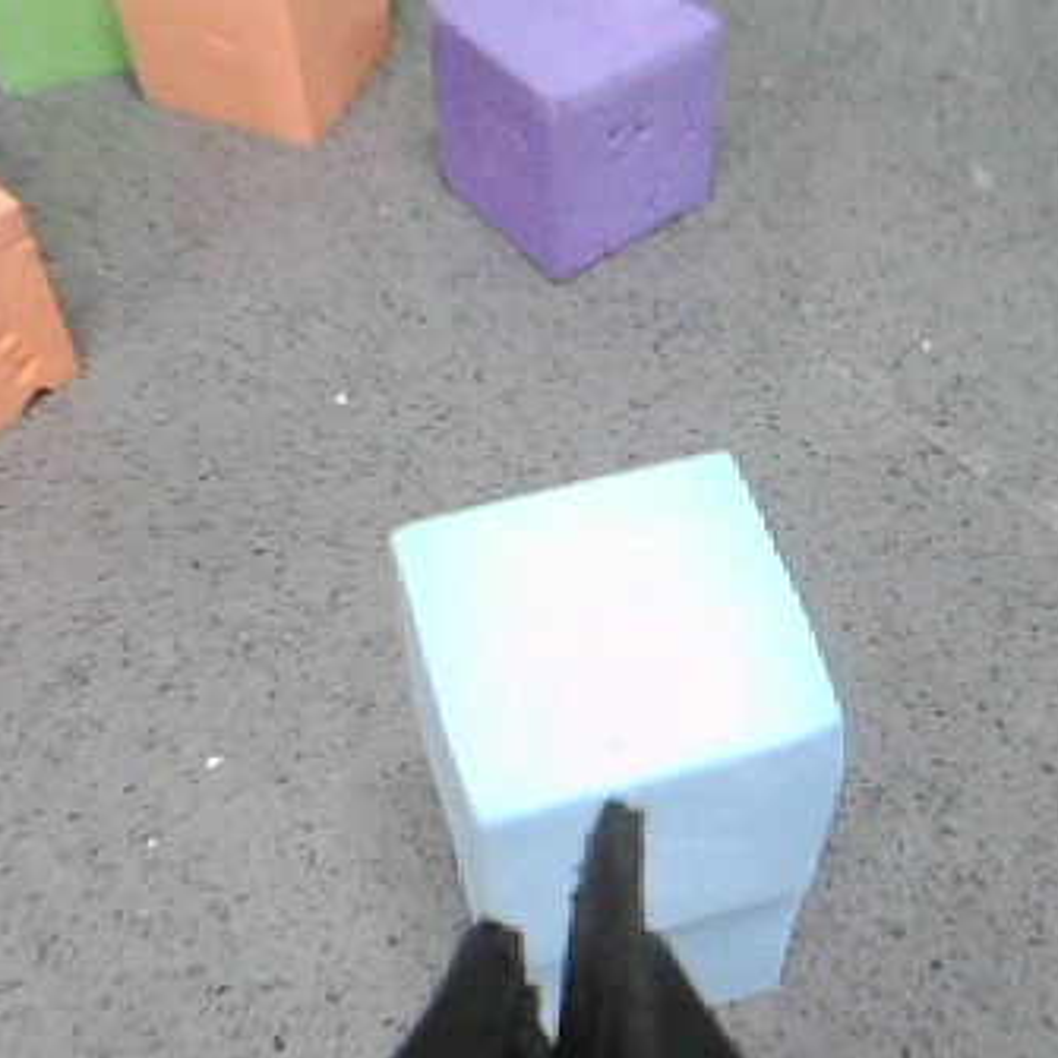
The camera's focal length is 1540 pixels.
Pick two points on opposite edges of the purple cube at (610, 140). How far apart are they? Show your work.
Actual span ≈ 8.1 cm
Edges: (440, 140), (715, 140)
Apparent span = 715 - 440 = 275 px
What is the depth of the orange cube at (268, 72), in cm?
48.0
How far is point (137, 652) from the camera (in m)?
0.39
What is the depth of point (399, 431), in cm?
42.6
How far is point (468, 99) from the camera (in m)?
0.44
